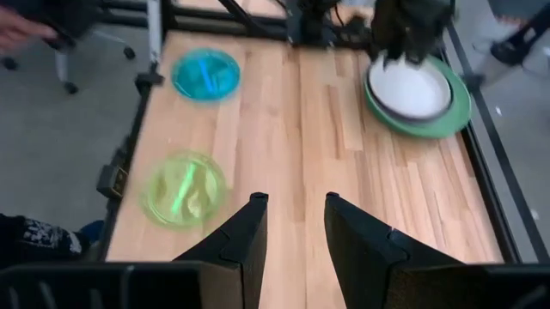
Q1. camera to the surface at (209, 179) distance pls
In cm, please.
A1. About 53.5 cm from the camera.

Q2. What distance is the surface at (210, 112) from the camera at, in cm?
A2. I'd estimate 60.8 cm.

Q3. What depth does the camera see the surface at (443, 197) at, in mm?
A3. Around 576 mm.

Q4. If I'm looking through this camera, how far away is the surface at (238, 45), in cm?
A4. Looks like 70.9 cm.

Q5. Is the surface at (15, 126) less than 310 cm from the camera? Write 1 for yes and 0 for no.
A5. 1

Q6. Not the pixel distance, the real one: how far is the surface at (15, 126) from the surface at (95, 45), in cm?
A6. Somewhere around 64.8 cm.

